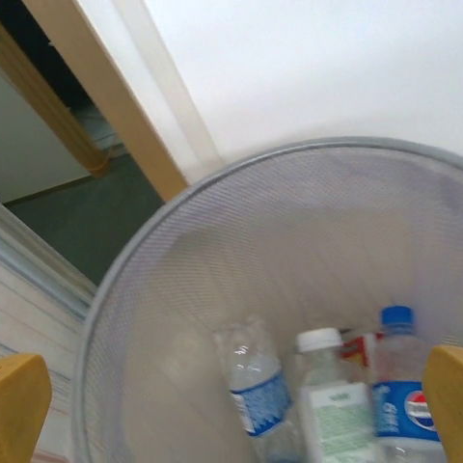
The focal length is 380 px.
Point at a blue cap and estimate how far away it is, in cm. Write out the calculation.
Location: (397, 313)
Endpoints: (381, 316), (413, 315)
Span in the image = √((413 - 381)² + (316 - 315)²) = 32 px
Real span ≈ 2.8 cm
Depth = focal length × real span / span in the image = 380 × 2.8 / 32 = 33.2 cm
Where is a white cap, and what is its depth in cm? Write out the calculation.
Location: (322, 338)
Endpoints: (297, 343), (339, 335)
Span in the image = √((339 - 297)² + (343 - 335)²) = 43 px
Real span ≈ 4.0 cm
Depth = focal length × real span / span in the image = 380 × 4.0 / 43 = 35.3 cm
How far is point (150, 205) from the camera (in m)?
2.04
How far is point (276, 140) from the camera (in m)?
0.51
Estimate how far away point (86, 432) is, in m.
0.19
